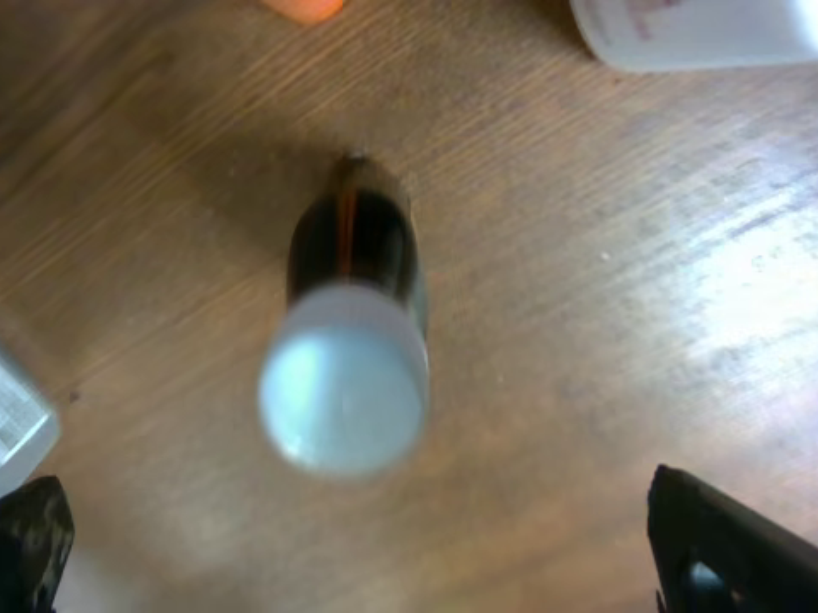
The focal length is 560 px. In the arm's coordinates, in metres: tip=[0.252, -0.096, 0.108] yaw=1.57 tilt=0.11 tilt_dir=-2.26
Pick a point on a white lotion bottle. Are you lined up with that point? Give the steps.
White lotion bottle: pixel (646, 34)
Going straight down, the gripper lands at: (366, 288)
Error right in the picture ≈ 0.067 m
Error up in the picture ≈ 0.080 m
Picture right, in the arm's axes = (cos(yaw), sin(yaw)) = (cos(1.57), sin(1.57)) = (0.001, 1.000)
Picture up, in the arm's axes = (-sin(yaw), cos(yaw)) = (-1.000, 0.001)
Move = error right × picture right + error up × picture up = 0.067 × (0.001, 1.000) + 0.080 × (-1.000, 0.001) = (-0.080, 0.067) m
New position = tip + move = (0.252, -0.096) + (-0.080, 0.067) = (0.172, -0.029) m
Length of the move = √((-0.080)² + 0.067²) = 0.104 m
Lined up (within 0.02 m)? 0.104 ≥ 0.02, so no
